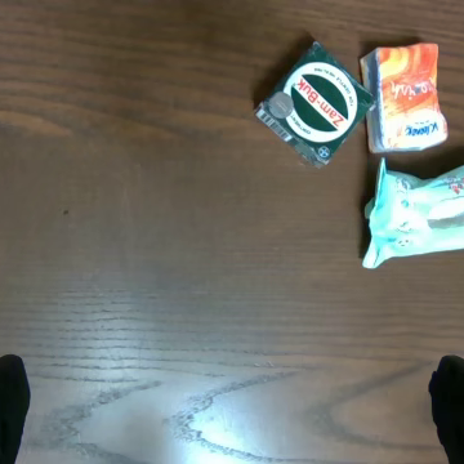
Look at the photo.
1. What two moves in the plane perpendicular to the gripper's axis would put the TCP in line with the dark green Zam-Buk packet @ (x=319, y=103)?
Right by 6.6 centimetres, up by 2.4 centimetres.
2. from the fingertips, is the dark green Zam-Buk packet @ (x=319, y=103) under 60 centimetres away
Yes.
